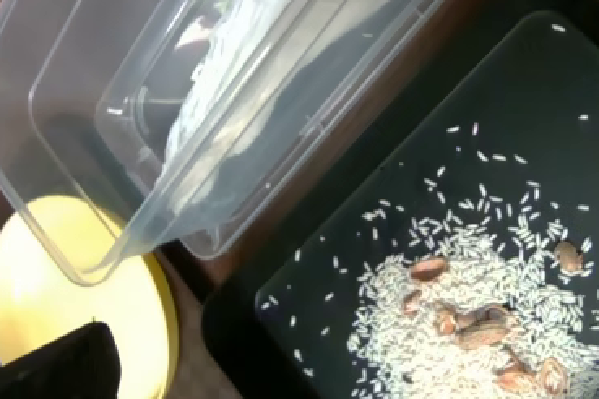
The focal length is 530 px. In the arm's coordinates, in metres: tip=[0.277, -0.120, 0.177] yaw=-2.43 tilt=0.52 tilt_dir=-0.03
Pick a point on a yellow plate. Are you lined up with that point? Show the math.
Yellow plate: pixel (41, 305)
Going straight down, the gripper lands at: (513, 219)
Gap right in the picture ≈ -0.357 m
Gap up in the picture ≈ -0.094 m
Picture right, in the arm's axes = (cos(yaw), sin(yaw)) = (cos(-2.43), sin(-2.43)) = (-0.757, -0.653)
Picture up, in the arm's axes = (-sin(yaw), cos(yaw)) = (0.653, -0.757)
Move = gap right × picture right + gap up × picture up = -0.357 × (-0.757, -0.653) + (-0.094) × (0.653, -0.757) = (0.209, 0.304) m
New position = tip + move = (0.277, -0.120) + (0.209, 0.304) = (0.486, 0.184) m
Distance to move = √(0.209² + 0.304²) = 0.369 m
Lined up (within 0.02 m)? 0.369 ≥ 0.02, so no
